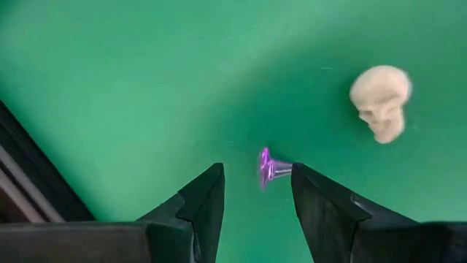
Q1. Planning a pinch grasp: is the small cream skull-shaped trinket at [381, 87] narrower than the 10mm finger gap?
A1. no

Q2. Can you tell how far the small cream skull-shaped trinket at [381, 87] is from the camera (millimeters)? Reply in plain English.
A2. Approximately 94mm.

